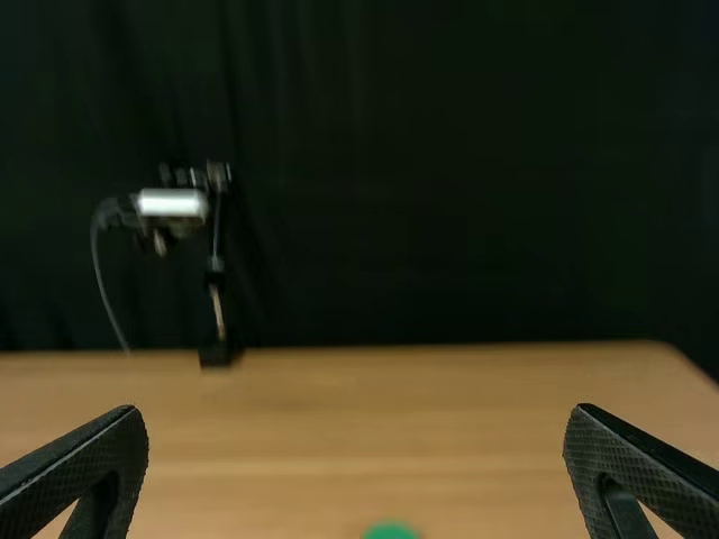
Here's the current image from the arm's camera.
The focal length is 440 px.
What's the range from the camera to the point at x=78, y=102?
Approximately 674 mm.
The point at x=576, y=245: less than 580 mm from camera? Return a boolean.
False
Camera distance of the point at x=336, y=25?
Approximately 622 mm.
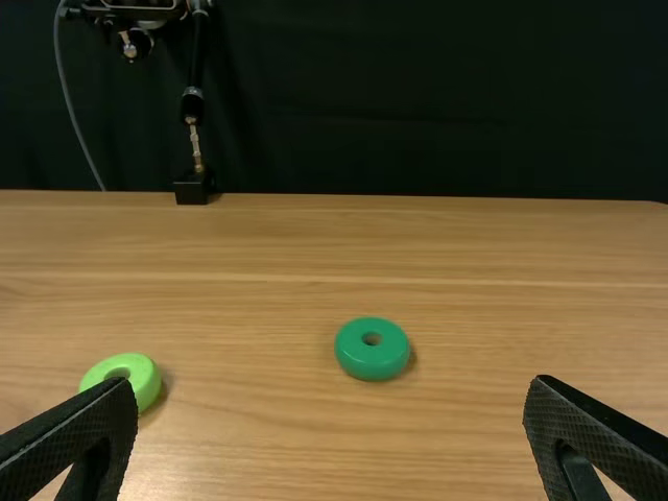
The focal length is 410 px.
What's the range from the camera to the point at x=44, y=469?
Approximately 67 mm.
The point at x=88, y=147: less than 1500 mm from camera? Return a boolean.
True
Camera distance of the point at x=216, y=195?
Approximately 622 mm.
